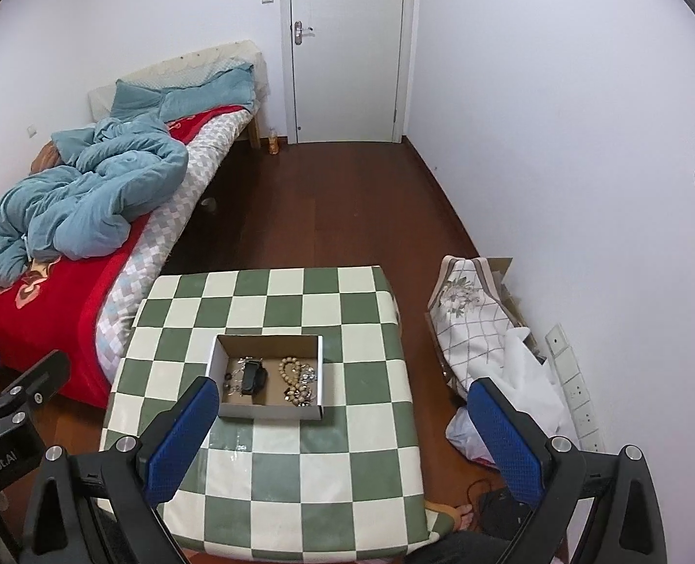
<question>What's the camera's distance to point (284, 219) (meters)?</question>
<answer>Looks like 1.56 m.</answer>
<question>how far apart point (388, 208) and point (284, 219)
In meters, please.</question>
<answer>~0.58 m</answer>
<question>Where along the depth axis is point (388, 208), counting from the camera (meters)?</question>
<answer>Its depth is about 1.66 m.</answer>
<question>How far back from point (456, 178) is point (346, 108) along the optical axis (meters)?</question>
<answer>About 0.64 m further away.</answer>
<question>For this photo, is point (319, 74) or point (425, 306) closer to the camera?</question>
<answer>Point (425, 306) is nearer the lens.</answer>
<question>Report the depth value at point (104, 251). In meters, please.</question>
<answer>Approximately 0.61 m.</answer>
